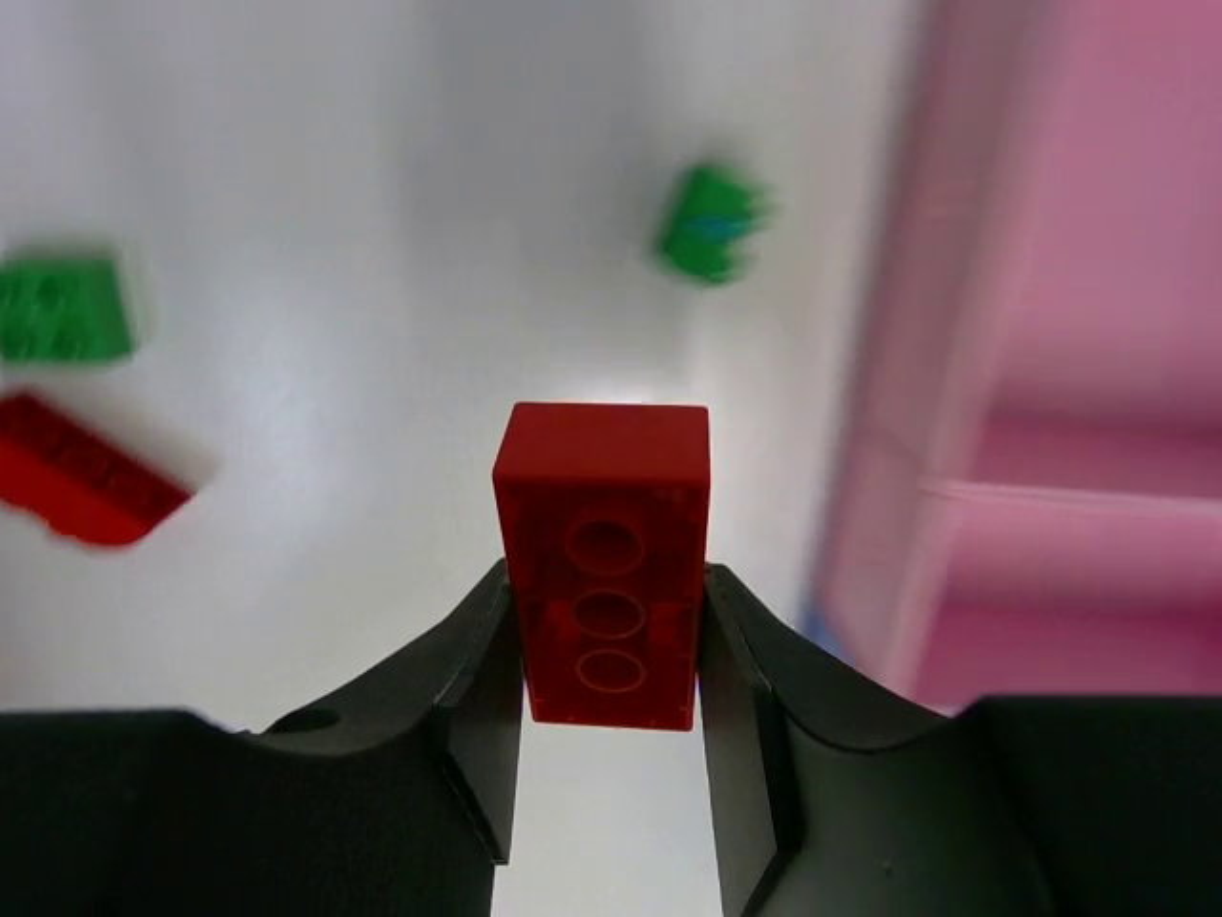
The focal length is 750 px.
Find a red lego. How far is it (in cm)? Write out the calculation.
Position in the image: (604, 478)
Edge pixels: (508, 564), (703, 568)
Size in pixels = √((703 - 508)² + (568 - 564)²) = 195 px
Actual size ≈ 3.1 cm
Distance = focal length · actual size / size in pixels = 750 · 3.1 / 195 = 11.9 cm
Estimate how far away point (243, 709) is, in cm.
29.7
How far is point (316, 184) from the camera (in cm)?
22.8
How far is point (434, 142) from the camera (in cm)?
22.6
